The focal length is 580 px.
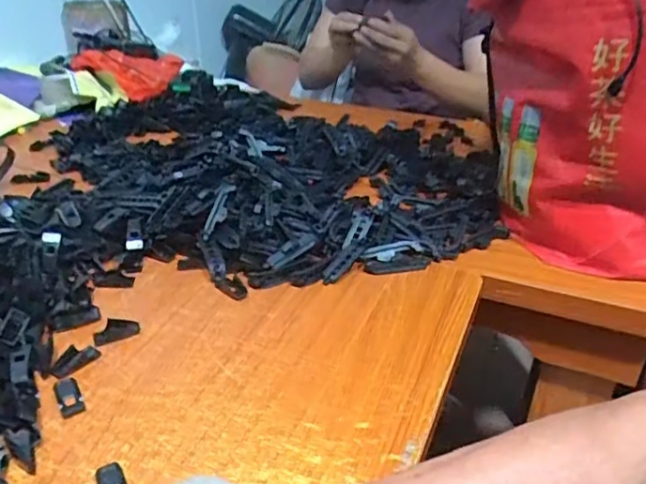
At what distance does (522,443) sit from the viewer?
1.130ft

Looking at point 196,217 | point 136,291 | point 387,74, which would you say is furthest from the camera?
point 387,74

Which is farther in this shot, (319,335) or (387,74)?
(387,74)

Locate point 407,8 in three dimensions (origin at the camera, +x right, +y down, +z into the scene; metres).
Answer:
(0.185, -0.510, 1.277)

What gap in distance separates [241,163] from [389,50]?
1.588 feet

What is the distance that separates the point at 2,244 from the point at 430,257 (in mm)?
456

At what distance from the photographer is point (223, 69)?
5.511 feet

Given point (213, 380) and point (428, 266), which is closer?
point (213, 380)

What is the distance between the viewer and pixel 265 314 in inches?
22.57

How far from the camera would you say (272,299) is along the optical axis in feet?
1.950

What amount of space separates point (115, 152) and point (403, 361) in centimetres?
55.5

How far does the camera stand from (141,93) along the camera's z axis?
111.3 cm

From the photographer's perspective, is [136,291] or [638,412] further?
[136,291]

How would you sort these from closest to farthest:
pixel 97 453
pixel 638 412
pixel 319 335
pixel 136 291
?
pixel 638 412 < pixel 97 453 < pixel 319 335 < pixel 136 291

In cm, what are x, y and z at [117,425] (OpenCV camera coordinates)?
(-16.1, 14.4, 45.7)

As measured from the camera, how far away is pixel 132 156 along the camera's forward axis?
83.5cm

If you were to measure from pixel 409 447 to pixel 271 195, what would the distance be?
1.201ft

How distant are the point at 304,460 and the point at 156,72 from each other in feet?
2.975

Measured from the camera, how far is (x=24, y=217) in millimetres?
654

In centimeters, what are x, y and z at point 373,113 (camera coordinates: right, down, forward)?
(9.8, -25.0, 113.8)

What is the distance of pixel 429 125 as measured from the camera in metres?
1.083

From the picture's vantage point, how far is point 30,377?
48.8cm

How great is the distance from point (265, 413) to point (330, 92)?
982 mm
